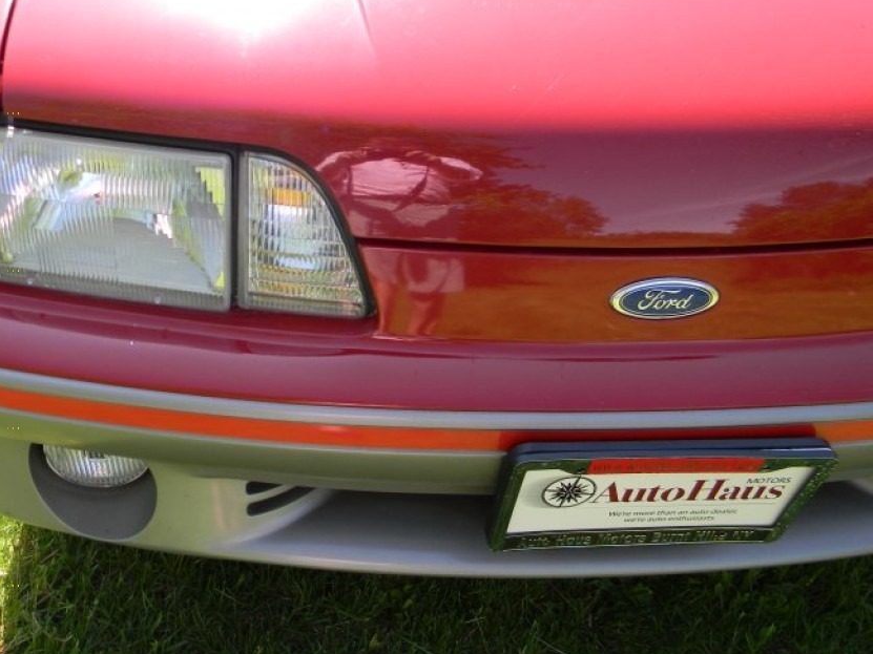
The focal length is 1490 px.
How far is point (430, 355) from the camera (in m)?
1.354
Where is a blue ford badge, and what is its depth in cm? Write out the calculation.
Position in the image: (664, 298)
Edges: (611, 301), (720, 295)
Apparent size = √((720 - 611)² + (301 - 295)²) = 109 px
True size ≈ 9.7 cm
Depth = focal length · true size / apparent size = 1490 · 9.7 / 109 = 132.6 cm
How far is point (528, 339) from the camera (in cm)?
135.8
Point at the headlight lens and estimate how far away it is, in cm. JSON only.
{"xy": [117, 216], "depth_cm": 135.3}
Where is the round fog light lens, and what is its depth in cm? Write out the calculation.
Position in the image: (94, 467)
Edges: (44, 457), (143, 475)
Apparent size = √((143 - 44)² + (475 - 457)²) = 101 px
True size ≈ 10.6 cm
Depth = focal length · true size / apparent size = 1490 · 10.6 / 101 = 156.4 cm
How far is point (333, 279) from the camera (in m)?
1.348
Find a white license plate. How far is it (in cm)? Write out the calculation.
Position in the image: (652, 492)
Edges: (495, 502), (827, 477)
Apparent size = √((827 - 495)² + (502 - 477)²) = 333 px
True size ≈ 32.1 cm
Depth = focal length · true size / apparent size = 1490 · 32.1 / 333 = 143.6 cm
